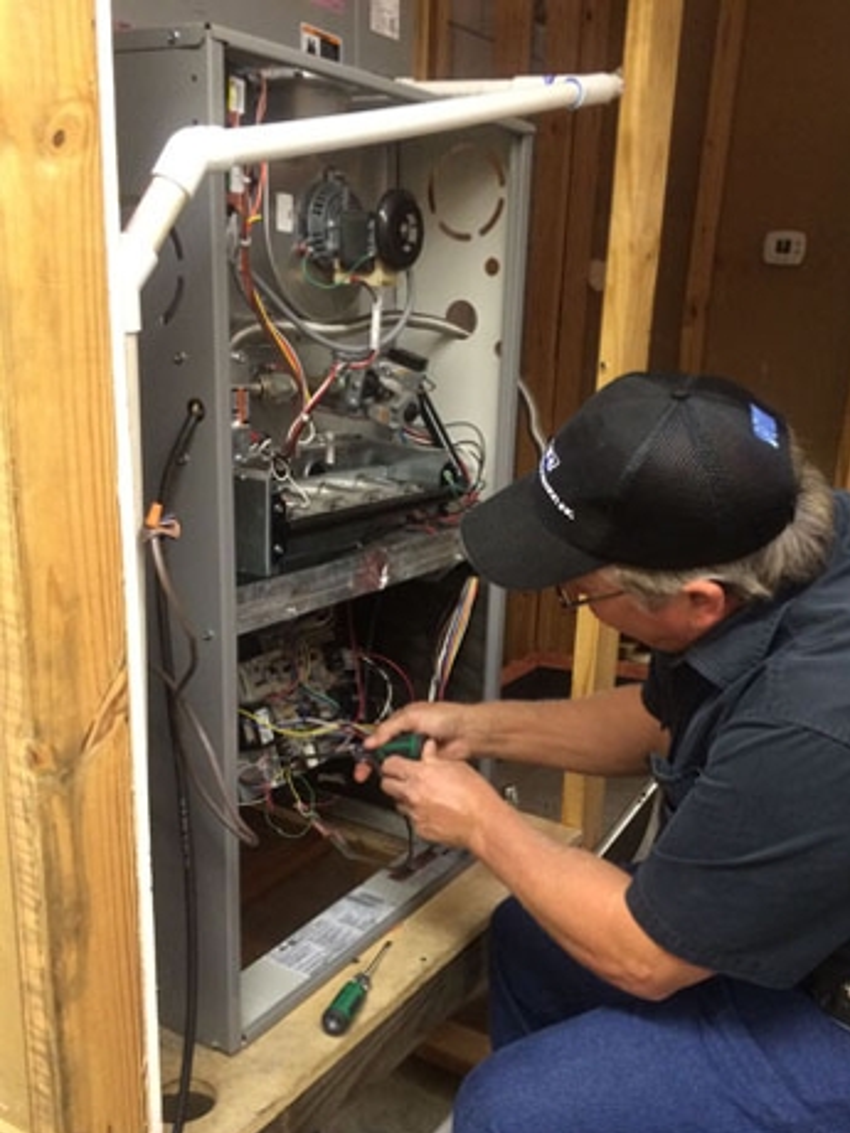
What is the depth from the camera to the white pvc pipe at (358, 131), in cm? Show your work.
Edge pixels: (122, 272), (619, 74)
Physical size parallel to the image plane ~ 40.2 cm
Size in pixels = sqrt((619 - 122)**2 + (272 - 74)**2) = 535 px
Focal length ~ 1090 px
Depth = focal length * physical size / size in pixels = 1090 * 40.2 / 535 = 81.9 cm
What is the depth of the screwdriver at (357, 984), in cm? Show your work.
Edge pixels: (390, 940), (327, 1036)
Physical size parallel to the image plane ~ 12.1 cm
Size in pixels = sqrt((390 - 327)**2 + (1036 - 940)**2) = 115 px
Depth = focal length * physical size / size in pixels = 1090 * 12.1 / 115 = 114.7 cm
